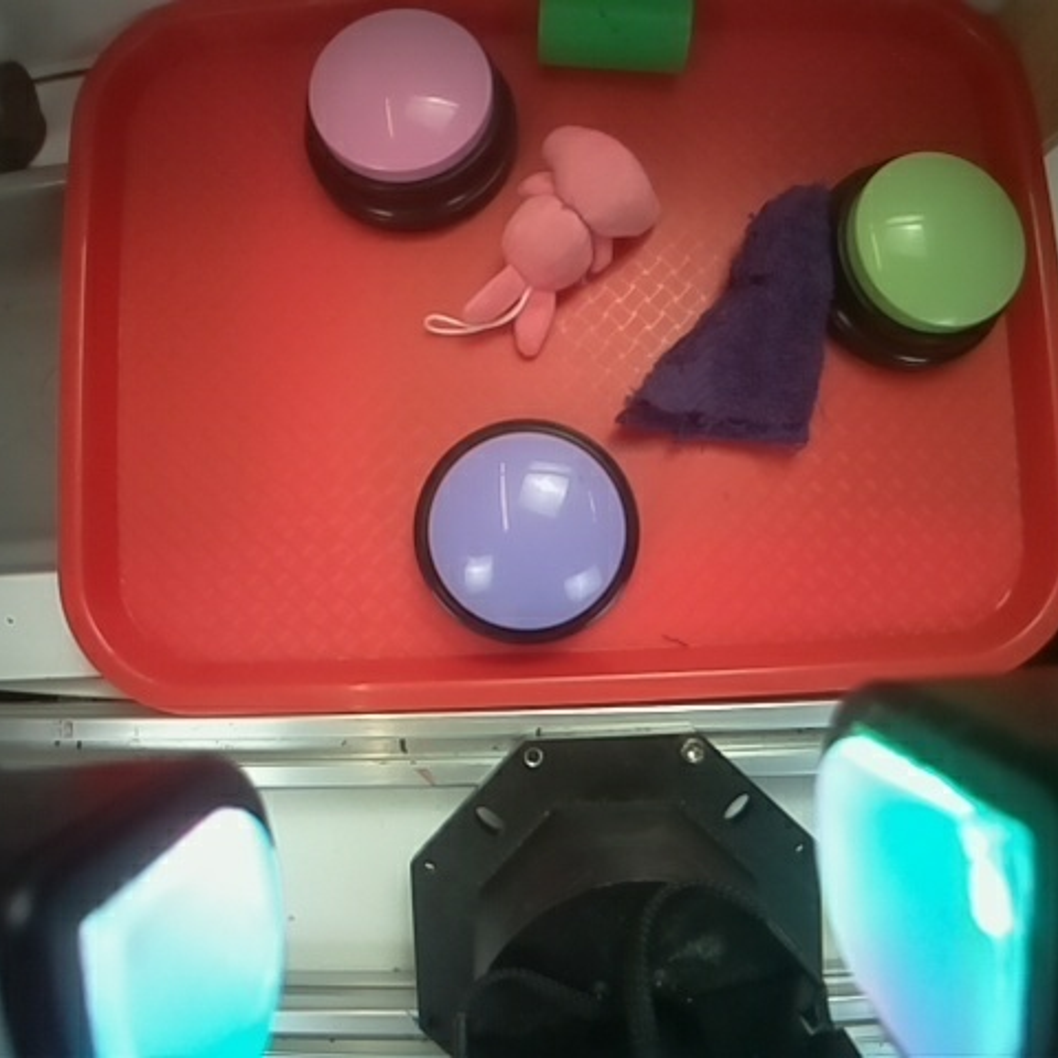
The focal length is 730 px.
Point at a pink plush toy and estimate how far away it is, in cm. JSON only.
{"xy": [594, 199], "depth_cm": 26.6}
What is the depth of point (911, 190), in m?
0.262
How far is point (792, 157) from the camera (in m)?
0.298
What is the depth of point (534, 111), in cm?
29.8
